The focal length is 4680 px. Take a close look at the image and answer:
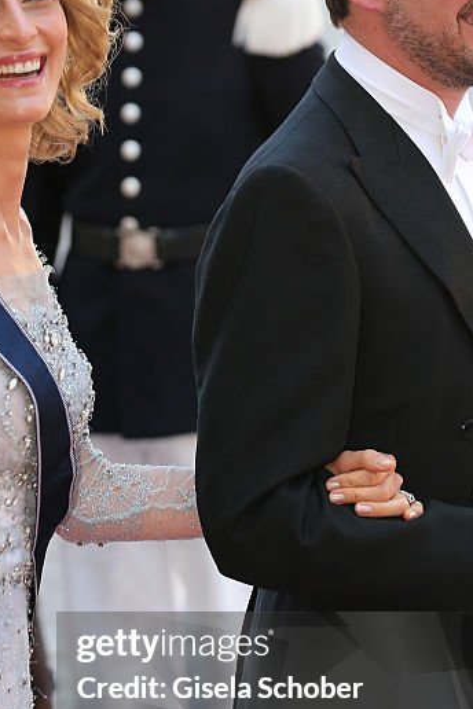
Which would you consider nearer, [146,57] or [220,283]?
[220,283]

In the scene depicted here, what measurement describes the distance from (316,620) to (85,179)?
3789mm

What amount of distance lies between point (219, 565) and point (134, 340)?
383 centimetres

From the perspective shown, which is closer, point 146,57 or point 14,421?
point 14,421

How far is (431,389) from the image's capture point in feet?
18.6

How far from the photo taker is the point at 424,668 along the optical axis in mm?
5820

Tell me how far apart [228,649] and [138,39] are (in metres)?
2.58

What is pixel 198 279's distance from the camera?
5.78 metres

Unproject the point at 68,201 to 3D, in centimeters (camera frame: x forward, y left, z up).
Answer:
(973, 35, 32)

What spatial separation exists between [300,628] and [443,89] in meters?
0.71

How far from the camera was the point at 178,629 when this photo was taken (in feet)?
26.5

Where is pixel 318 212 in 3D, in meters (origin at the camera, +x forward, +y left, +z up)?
(5.60, -0.10, 0.17)

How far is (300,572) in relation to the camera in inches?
218

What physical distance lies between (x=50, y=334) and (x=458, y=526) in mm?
993

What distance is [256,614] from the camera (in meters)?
6.20

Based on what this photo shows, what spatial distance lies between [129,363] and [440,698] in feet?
12.4

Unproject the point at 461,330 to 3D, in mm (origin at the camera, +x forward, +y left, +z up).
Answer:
(5691, -273, 29)

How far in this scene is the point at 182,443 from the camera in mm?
9560

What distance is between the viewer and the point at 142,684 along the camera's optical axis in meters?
8.78

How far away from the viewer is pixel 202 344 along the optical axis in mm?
5771
